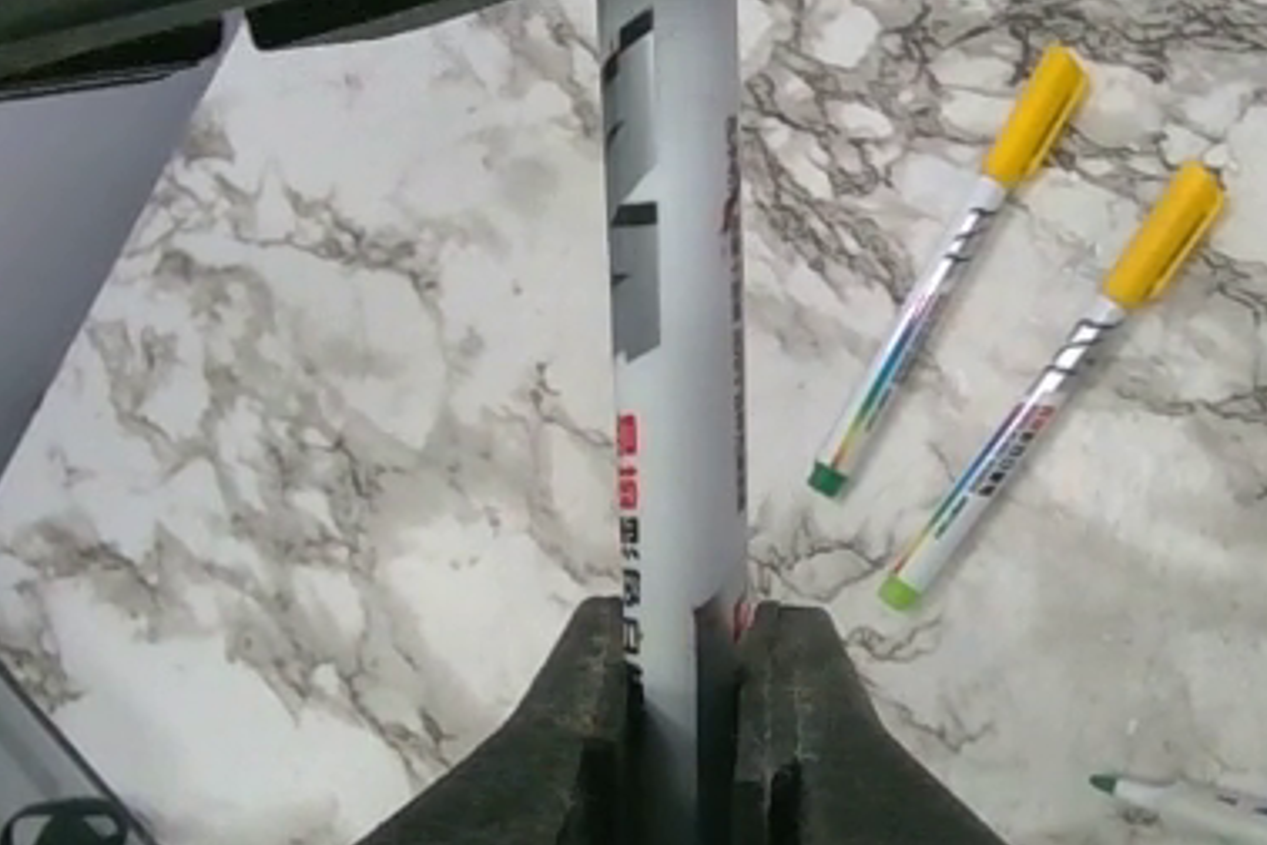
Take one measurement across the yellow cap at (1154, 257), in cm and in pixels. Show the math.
Actual span: about 4.1 cm
Edges: (1121, 307), (1212, 174)
Span in the image = sqrt((1212 - 1121)^2 + (307 - 174)^2) = 161 px
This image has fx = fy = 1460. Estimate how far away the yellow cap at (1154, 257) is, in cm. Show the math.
Distance from the camera = focal length * actual span / span in the image = 1460 * 4.1 / 161 = 37.2 cm
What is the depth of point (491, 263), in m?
0.508
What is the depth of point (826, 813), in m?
0.089
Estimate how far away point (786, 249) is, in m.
0.447
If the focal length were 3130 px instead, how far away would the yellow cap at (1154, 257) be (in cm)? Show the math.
Distance from the camera = focal length * actual span / span in the image = 3130 * 4.1 / 161 = 79.7 cm
